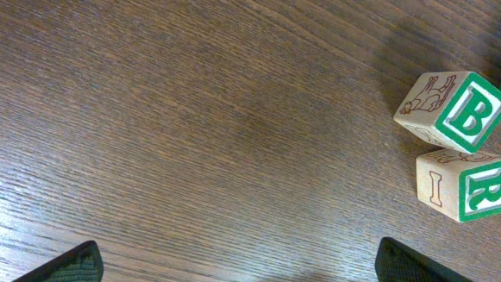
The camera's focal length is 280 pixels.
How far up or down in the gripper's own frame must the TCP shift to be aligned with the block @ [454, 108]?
up 0.035 m
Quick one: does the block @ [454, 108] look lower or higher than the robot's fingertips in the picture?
higher
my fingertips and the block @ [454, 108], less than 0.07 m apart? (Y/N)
N
